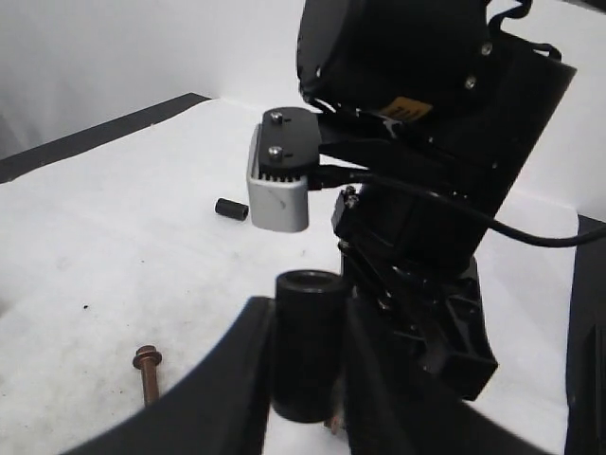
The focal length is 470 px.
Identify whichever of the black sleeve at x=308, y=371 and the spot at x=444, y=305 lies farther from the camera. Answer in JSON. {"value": "spot at x=444, y=305"}
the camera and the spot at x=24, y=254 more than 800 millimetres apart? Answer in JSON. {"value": false}
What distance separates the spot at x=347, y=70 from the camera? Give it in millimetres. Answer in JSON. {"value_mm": 165}
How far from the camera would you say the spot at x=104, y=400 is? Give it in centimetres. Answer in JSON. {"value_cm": 31.6}
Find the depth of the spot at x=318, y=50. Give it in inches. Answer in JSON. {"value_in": 6.9}
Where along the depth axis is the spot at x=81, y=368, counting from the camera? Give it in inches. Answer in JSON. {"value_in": 13.2}
